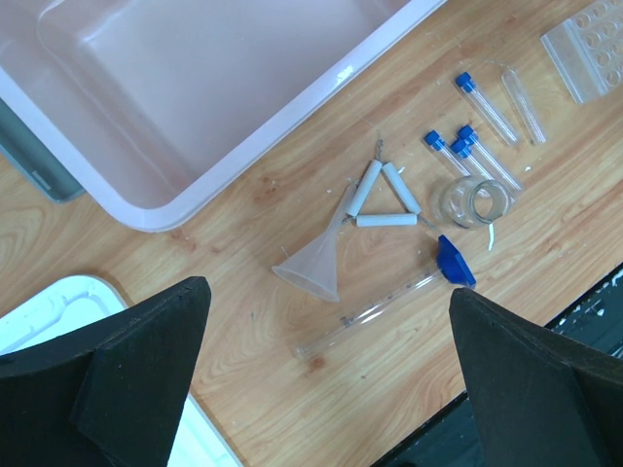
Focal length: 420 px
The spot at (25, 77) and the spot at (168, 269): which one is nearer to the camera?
spot at (25, 77)

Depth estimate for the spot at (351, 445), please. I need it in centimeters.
40.2

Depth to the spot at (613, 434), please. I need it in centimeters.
6.1

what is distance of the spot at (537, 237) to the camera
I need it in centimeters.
40.1

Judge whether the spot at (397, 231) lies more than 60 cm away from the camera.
Nope

